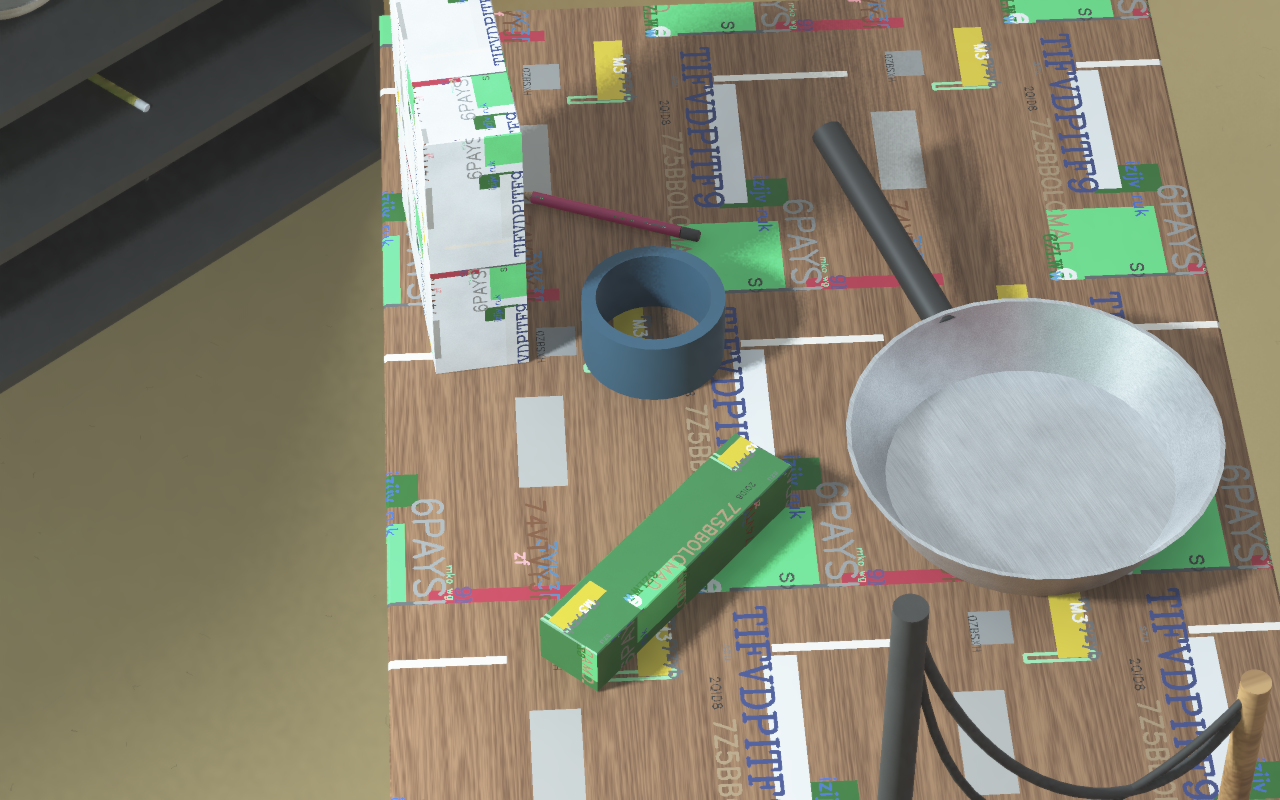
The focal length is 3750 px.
What's the depth to the pan located at (1023, 426)?
8.0 feet.
How far away does the box located at (461, 180) sit from the point where this was shot?
7.7 feet.
How far back from the lens is the spot at (1149, 569)?
7.7 feet.
hey which is further back, the spot at (1099, 403) or the spot at (1259, 457)
The spot at (1259, 457).
Hey, which is nearer the camera, the spot at (39, 317) or the spot at (1039, 383)?
The spot at (1039, 383).
Find the distance between the spot at (940, 355) and the box located at (461, 180).
1.1 feet.
I'd like the distance from the camera to the spot at (280, 495).
11.9 feet.
Estimate the camera's range to the spot at (940, 355).
8.0 feet.
